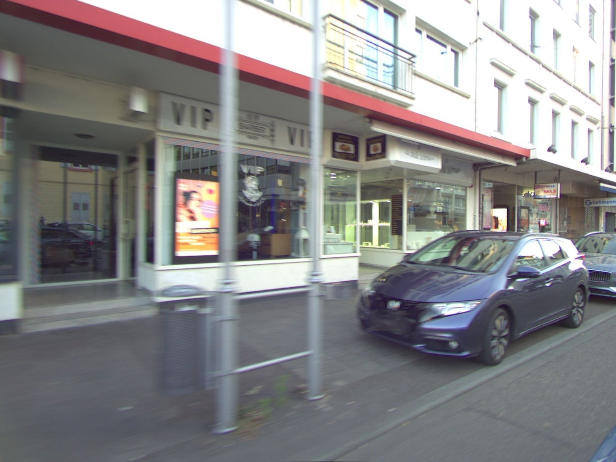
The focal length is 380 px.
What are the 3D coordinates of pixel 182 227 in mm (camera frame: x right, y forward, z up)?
(-2030, 6328, 51)

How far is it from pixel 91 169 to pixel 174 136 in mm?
7810

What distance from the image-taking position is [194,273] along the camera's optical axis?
644 centimetres

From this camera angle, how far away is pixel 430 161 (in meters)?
8.49

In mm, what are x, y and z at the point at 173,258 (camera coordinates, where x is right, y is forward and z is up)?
(-2125, 6171, -416)

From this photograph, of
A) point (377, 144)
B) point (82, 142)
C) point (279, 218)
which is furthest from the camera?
point (279, 218)

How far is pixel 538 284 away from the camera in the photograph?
15.3ft

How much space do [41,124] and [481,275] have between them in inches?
257

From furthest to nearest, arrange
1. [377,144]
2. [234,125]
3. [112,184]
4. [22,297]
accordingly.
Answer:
[112,184], [377,144], [22,297], [234,125]

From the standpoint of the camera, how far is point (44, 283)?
7135mm

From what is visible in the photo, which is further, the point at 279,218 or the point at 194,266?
the point at 279,218

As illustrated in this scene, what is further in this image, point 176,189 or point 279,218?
point 279,218

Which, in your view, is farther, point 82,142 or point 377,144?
point 377,144

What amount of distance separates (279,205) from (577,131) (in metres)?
16.6

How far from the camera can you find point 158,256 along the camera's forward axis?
5942 millimetres

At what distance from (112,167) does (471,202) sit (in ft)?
37.7

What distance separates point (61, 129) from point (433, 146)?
23.4 feet

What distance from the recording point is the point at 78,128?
19.9 ft

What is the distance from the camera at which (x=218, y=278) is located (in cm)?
667

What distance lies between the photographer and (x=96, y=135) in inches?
260

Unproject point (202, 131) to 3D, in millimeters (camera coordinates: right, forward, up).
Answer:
(-1713, 6312, 1561)

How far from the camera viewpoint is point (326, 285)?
808 cm

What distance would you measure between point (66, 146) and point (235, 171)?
19.7 feet
